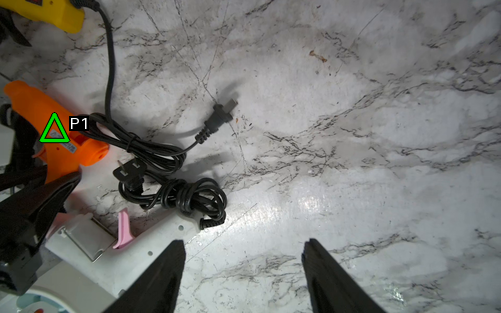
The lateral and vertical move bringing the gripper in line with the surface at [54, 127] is 7.7 inches left and 1.1 inches up.
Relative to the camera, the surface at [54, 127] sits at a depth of 7.1 inches.
